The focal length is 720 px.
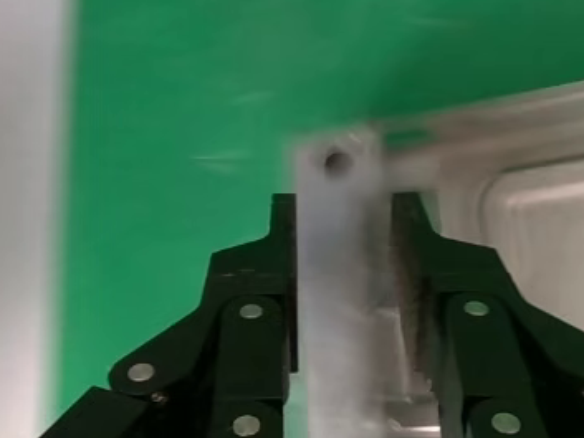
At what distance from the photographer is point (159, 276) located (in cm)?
23.8

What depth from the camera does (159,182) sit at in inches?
9.71

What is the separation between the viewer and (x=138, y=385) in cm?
10.7

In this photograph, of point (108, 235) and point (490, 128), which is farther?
point (108, 235)

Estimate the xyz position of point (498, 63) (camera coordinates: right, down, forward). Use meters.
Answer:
(0.059, -0.044, 0.203)

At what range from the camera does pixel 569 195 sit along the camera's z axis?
0.613ft

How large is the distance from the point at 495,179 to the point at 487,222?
0.012 meters

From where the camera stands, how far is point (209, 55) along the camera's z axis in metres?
0.251

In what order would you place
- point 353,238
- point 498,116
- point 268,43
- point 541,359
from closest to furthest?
point 541,359, point 353,238, point 498,116, point 268,43

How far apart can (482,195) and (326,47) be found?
0.072 m

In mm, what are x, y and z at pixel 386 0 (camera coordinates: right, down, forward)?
(30, -69, 224)

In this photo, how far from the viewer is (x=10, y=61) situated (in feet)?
1.567

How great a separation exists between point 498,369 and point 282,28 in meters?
0.163

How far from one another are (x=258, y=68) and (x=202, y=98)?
0.023 metres

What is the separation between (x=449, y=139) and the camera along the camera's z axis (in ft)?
0.669

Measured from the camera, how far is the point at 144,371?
0.110m

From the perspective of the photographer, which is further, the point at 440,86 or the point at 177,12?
the point at 177,12

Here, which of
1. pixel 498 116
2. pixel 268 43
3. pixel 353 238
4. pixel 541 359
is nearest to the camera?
pixel 541 359

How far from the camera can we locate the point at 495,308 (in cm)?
11.8

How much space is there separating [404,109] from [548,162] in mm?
45

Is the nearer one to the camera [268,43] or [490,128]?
[490,128]

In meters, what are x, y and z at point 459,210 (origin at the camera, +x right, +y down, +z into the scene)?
(0.046, -0.002, 0.199)

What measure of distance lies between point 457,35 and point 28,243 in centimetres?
30.5
